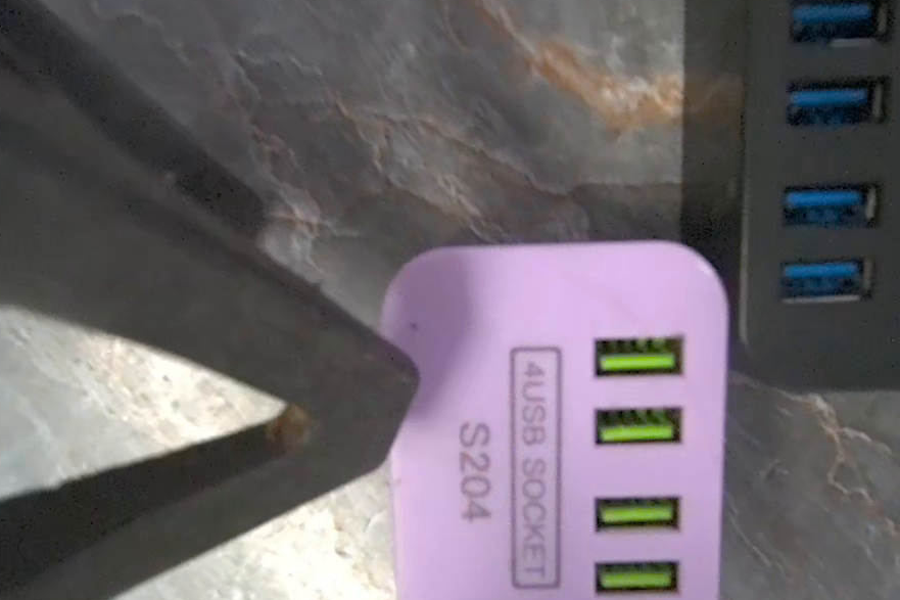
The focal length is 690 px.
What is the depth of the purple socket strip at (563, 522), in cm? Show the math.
Physical size ~ 4.8 cm
Edge pixels: (395, 517), (719, 528)
Size in the image = sqrt((719 - 395)**2 + (528 - 517)**2) = 324 px
Depth = focal length * physical size / size in the image = 690 * 4.8 / 324 = 10.2 cm
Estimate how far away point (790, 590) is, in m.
0.137
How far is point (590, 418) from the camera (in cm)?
9.8
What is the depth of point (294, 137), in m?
0.122
